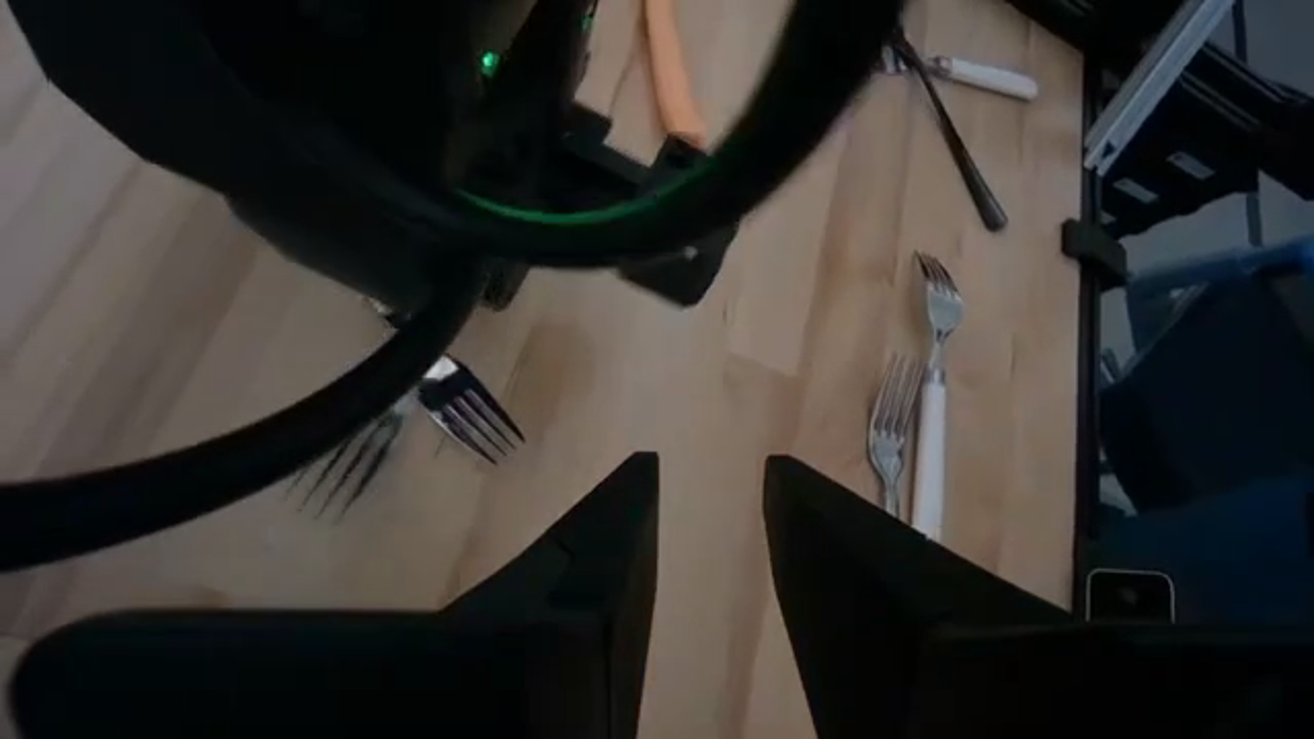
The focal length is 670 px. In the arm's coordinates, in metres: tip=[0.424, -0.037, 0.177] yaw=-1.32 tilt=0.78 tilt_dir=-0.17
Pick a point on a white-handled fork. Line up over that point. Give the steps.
White-handled fork: at (941, 290)
Going straight down, the gripper lands at: (519, 568)
Gap right in the picture ≈ 0.230 m
Gap up in the picture ≈ 0.159 m
Picture right, in the arm's axes = (cos(yaw), sin(yaw)) = (cos(-1.32), sin(-1.32)) = (0.248, -0.969)
Picture up, in the arm's axes = (-sin(yaw), cos(yaw)) = (0.969, 0.248)
Move = gap right × picture right + gap up × picture up = 0.230 × (0.248, -0.969) + 0.159 × (0.969, 0.248) = (0.211, -0.183) m
Goal = tip + move = (0.424, -0.037) + (0.211, -0.183) = (0.635, -0.220) m
Distance to move = √(0.211² + (-0.183)²) = 0.279 m
Already lined up (within 0.02 m)? 0.279 ≥ 0.02, so no
